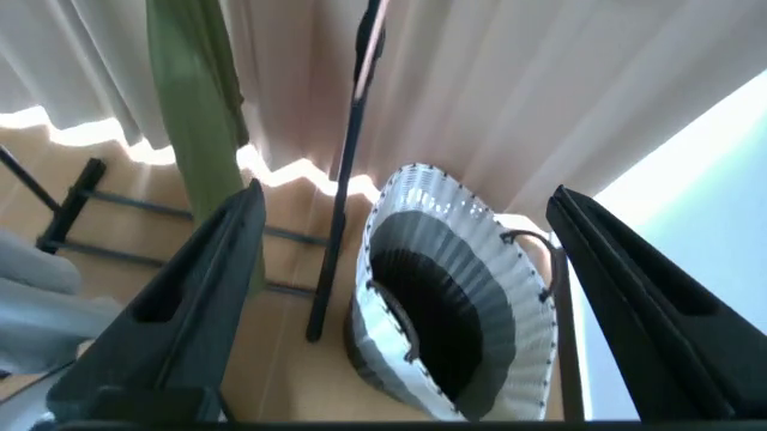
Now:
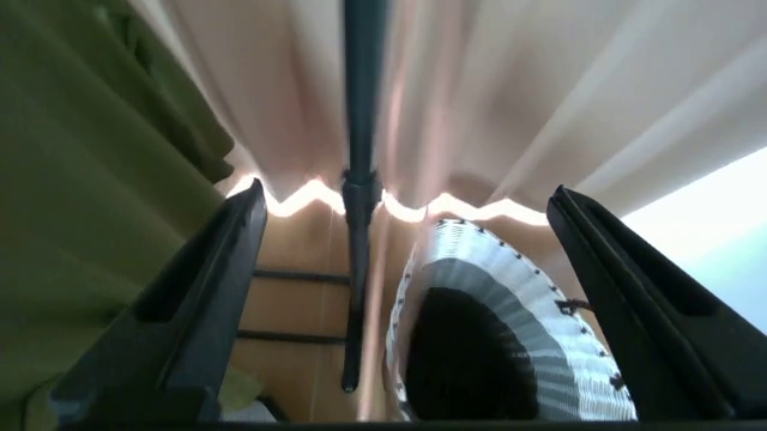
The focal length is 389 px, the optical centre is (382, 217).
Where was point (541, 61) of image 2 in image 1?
[497, 56]
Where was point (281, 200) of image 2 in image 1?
[272, 169]
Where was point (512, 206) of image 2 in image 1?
hidden
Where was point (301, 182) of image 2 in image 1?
[293, 158]
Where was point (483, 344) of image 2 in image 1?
[439, 309]
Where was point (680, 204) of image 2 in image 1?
[608, 201]
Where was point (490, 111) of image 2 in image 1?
[458, 100]
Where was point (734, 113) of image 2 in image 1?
[639, 115]
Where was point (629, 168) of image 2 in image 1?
[569, 170]
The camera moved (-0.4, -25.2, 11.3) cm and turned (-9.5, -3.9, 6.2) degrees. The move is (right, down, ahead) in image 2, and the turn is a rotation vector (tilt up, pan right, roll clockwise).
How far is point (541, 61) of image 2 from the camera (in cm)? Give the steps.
In image 1: (497, 56)
Lens distortion: small
Corrected for the turn = (497, 56) rotated by (9.5, 3.9, -6.2) degrees = (515, -46)
Parallax in y = -46 - 61 = -107 px
Pixels from centre = -46 - 217 = -263 px
Depth = (focal length * move down - pixels from centre * move ahead) / parallax = (389 * (-25.2) - (-263) * 11.3) / (-107) = (-9802.8 - (-2971.9)) / (-107) = -6830.9 / (-107) = 63.8 cm
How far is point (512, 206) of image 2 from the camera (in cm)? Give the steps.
In image 1: hidden, so can't triangulate
Depth ≈ 113.7 cm
